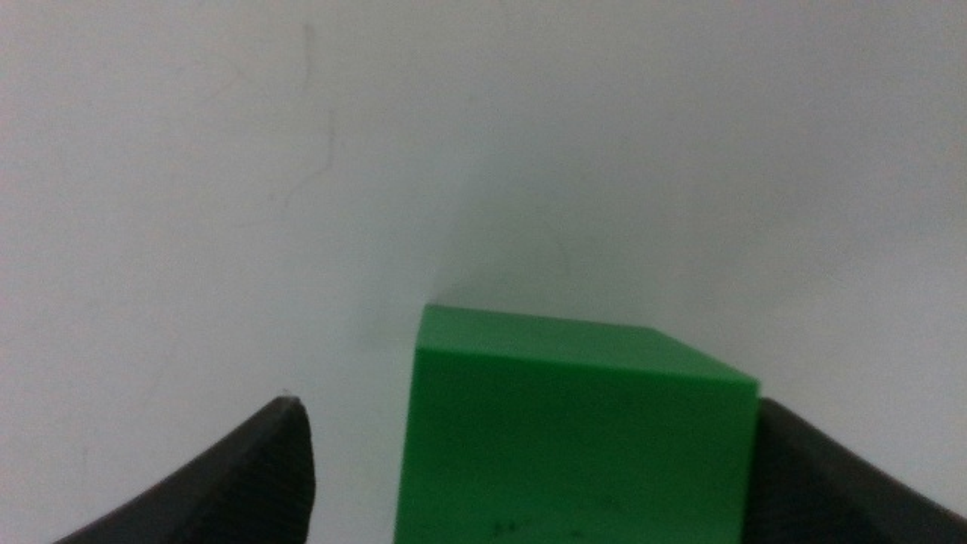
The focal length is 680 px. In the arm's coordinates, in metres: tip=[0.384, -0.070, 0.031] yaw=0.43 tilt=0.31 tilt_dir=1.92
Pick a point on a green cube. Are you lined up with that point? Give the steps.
Green cube: pixel (574, 431)
Where the gripper would land: (522, 453)
Error right in the image ≈ 0.006 m
Error up in the image ≈ 0.008 m
Image right, in the arm's axes = (cos(yaw), sin(yaw)) = (cos(0.43), sin(0.43)) = (0.909, 0.417)
Image up, in the arm's axes = (-sin(yaw), cos(yaw)) = (-0.417, 0.909)
Move = error right × image right + error up × image up = 0.006 × (0.909, 0.417) + 0.008 × (-0.417, 0.909) = (0.002, 0.010) m
Target = tip + move = (0.384, -0.070) + (0.002, 0.010) = (0.386, -0.060) m
Length of the move = √(0.002² + 0.010²) = 0.010 m
Lined up (within 0.02 m)? 0.010 < 0.02, so yes
